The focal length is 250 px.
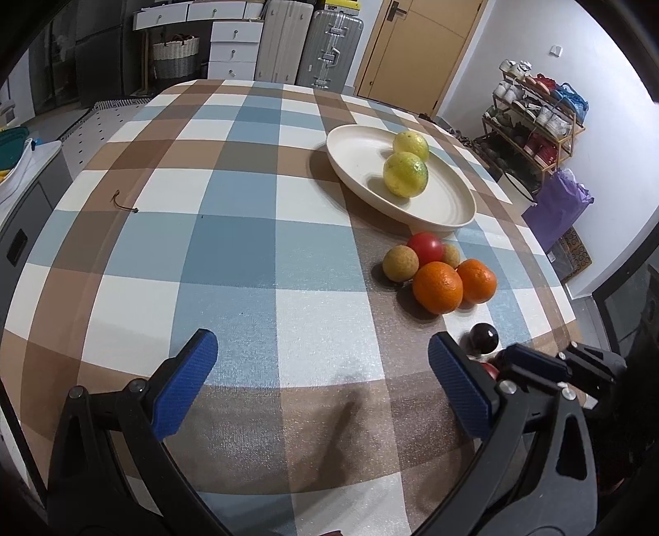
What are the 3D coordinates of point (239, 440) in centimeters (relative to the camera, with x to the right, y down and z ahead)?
(-4.4, 9.6, 10.3)

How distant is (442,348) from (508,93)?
72.92 inches

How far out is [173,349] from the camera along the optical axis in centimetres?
12.3

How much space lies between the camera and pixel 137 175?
19.5cm

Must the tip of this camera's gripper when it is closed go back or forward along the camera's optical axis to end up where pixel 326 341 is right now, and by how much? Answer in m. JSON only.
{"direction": "forward", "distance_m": 0.022}

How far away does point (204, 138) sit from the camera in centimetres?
25.6

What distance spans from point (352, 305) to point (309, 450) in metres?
0.101

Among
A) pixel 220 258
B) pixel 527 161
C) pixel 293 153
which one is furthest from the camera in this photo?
pixel 527 161

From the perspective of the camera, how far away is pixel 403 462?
0.111 metres

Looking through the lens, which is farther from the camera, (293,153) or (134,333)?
(293,153)

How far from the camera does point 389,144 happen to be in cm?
33.8

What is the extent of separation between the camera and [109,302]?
12.3cm

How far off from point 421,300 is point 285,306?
0.097 m

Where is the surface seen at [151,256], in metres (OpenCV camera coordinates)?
(-0.124, -0.001, 0.153)

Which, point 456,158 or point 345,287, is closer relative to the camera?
point 345,287

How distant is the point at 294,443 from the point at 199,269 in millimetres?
125

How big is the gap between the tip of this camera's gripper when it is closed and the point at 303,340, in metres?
0.027

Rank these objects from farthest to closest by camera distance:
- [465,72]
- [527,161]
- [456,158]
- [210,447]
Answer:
1. [465,72]
2. [527,161]
3. [456,158]
4. [210,447]

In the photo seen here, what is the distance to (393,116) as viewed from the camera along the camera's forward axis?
19.30 inches

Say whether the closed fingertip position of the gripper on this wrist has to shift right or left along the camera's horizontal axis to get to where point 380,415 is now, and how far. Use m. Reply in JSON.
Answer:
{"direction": "right", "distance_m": 0.035}

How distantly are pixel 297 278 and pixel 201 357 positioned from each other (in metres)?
0.092

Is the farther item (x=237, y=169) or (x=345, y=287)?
(x=237, y=169)

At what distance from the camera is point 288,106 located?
0.374 metres

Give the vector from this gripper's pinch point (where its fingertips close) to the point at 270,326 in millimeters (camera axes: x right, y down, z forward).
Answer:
(-32, 7, 19)

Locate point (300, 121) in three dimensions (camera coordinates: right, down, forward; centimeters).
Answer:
(-3.4, -20.2, 33.9)

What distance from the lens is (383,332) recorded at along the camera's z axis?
16.6 cm

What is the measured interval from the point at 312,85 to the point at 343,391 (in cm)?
189.5
